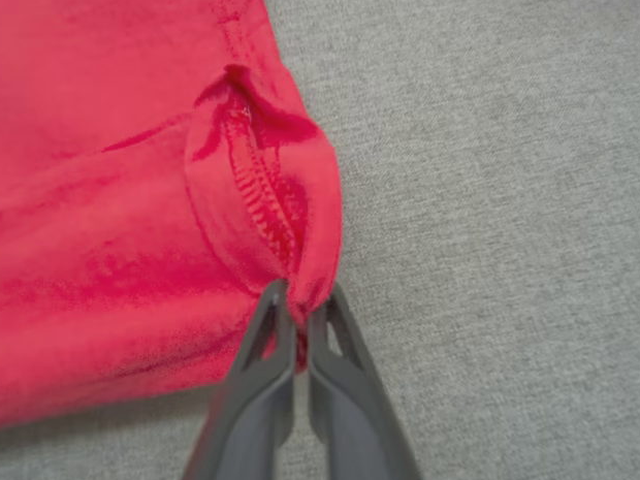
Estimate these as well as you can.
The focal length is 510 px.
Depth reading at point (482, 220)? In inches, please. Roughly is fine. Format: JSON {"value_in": 6}
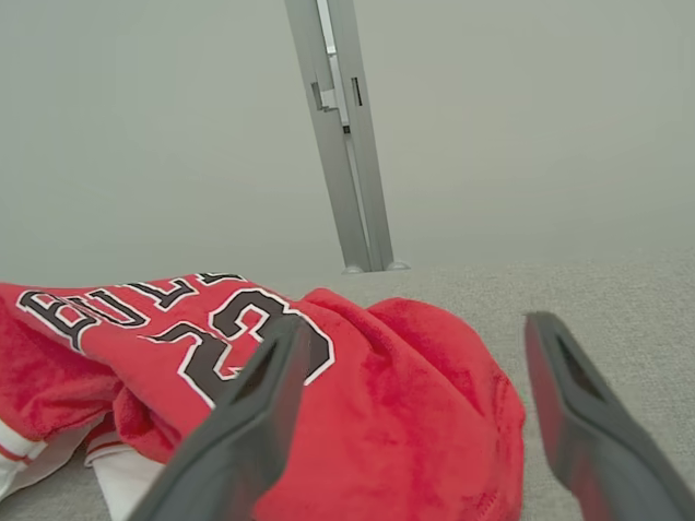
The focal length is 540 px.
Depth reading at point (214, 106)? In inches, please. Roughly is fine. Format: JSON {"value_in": 29}
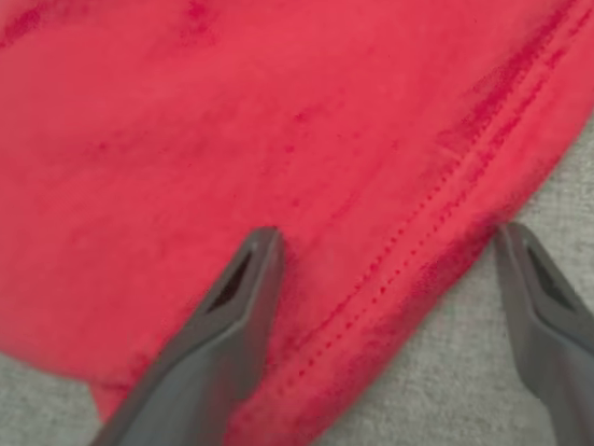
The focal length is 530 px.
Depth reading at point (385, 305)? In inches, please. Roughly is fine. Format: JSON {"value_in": 4}
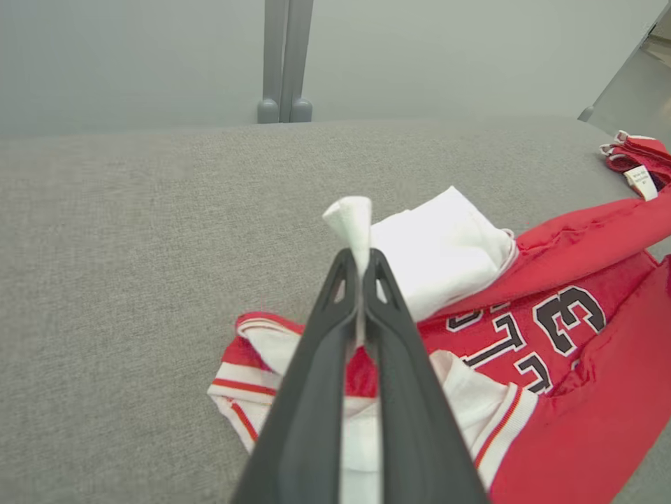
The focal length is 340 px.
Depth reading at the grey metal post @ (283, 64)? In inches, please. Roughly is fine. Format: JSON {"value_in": 23}
